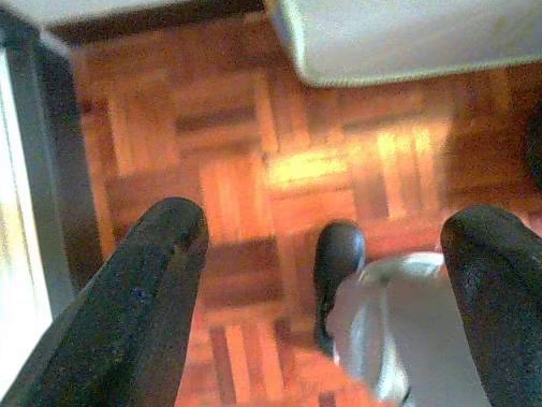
Prompt: Point (372, 85) — depth?
Response: Approximately 638 millimetres.

Prompt: From this vantage point, how far off is the parquet floor at (271, 160)?
Response: Approximately 658 millimetres.

Prompt: Of the two, point (180, 72) and point (28, 9), which one is farther back?
Response: It would be point (180, 72).

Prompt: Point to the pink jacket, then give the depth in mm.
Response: The camera can't see the pink jacket from here.

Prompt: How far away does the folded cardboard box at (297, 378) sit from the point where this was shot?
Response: I don't see the folded cardboard box anywhere in the frame.

